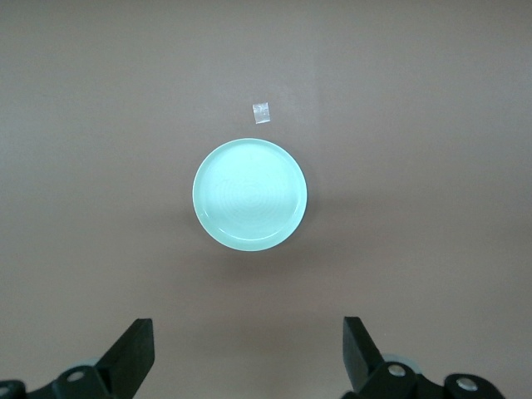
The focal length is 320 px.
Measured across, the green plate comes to seven inches.
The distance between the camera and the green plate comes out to twenty-one inches.
